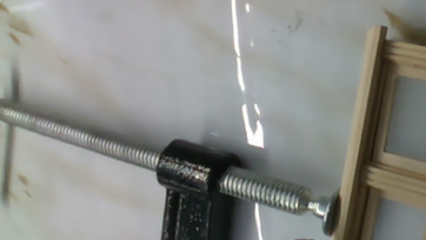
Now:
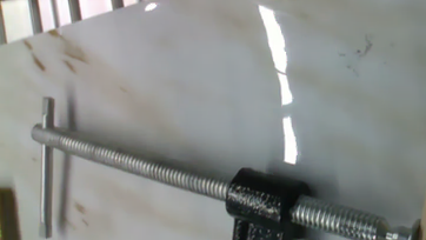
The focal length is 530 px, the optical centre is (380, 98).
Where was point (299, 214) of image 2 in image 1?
[227, 184]
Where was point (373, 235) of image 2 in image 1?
[296, 204]
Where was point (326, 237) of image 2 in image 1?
[251, 206]
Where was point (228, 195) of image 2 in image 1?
[160, 166]
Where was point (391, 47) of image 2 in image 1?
[319, 23]
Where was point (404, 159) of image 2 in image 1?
[329, 132]
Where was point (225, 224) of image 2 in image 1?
[161, 195]
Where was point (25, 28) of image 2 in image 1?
out of view
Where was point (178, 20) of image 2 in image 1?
out of view
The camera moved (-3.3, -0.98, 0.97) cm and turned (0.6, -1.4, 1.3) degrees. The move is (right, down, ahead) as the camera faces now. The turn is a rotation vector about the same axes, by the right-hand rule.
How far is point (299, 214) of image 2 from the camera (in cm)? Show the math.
Match in image 1: (227, 184)
Lens distortion: small
Corrected for the turn = (227, 184) rotated by (-0.6, 1.4, -1.3) degrees = (243, 192)
Parallax in x = 243 − 299 = -56 px
Pixels from centre = 243 − 380 = -137 px
Depth = (focal length × move right − pixels from centre × move ahead) / parallax = (530 × (-3.3) − (-137) × 0.97) / (-56) = (-1749 − (-132.89)) / (-56) = -1616.11 / (-56) = 28.9 cm
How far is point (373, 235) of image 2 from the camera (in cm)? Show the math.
Match in image 1: (296, 204)
Lens distortion: small
Corrected for the turn = (296, 204) rotated by (-0.6, 1.4, -1.3) degrees = (312, 211)
Parallax in x = 312 − 373 = -61 px
Pixels from centre = 312 − 380 = -68 px
Depth = (focal length × move right − pixels from centre × move ahead) / parallax = (530 × (-3.3) − (-68) × 0.97) / (-61) = (-1749 − (-65.96)) / (-61) = -1683.04 / (-61) = 27.6 cm
